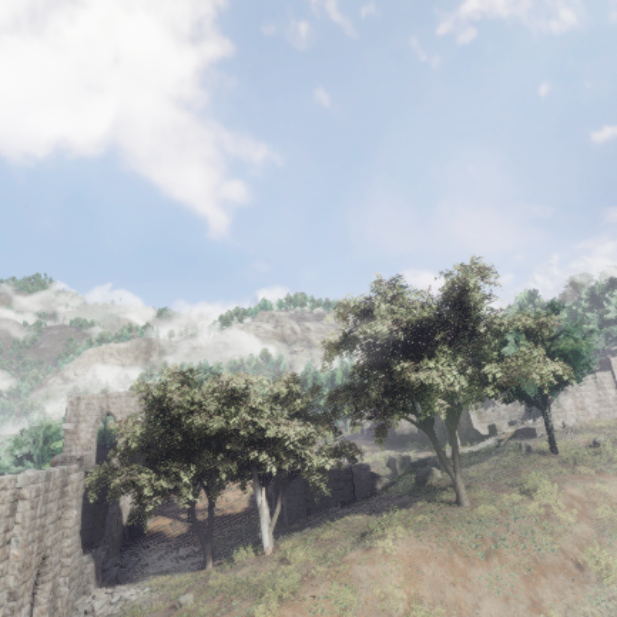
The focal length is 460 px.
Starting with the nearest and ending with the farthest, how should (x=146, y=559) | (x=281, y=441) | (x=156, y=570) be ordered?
(x=281, y=441) < (x=156, y=570) < (x=146, y=559)

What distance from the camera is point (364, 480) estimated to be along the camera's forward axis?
3199 centimetres

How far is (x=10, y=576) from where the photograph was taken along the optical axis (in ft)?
50.3

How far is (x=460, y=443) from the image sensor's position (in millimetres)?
47051

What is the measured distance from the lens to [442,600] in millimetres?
17211

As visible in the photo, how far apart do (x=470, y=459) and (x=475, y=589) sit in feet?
55.8

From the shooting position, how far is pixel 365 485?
3193 centimetres

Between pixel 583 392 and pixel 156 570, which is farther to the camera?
pixel 583 392

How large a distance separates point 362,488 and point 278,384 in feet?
39.6

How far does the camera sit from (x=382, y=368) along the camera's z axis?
2652cm

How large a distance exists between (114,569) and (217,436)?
1044cm

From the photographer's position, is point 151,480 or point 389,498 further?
point 389,498

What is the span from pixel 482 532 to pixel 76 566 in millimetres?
17871

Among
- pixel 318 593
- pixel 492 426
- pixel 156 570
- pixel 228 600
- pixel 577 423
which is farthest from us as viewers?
pixel 492 426

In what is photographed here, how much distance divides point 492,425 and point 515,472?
51.5ft

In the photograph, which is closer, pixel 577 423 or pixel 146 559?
pixel 146 559

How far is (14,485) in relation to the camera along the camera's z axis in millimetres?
15649

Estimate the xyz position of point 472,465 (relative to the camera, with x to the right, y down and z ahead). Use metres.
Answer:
(11.33, 10.81, 31.95)

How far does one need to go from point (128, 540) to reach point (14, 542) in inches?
797

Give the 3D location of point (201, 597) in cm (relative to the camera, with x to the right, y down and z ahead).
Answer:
(-424, 1162, 1929)

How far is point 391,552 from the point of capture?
18634mm

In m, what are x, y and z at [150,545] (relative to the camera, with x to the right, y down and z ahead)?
(-10.62, 16.01, 32.31)

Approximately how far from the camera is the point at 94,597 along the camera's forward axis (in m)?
22.4
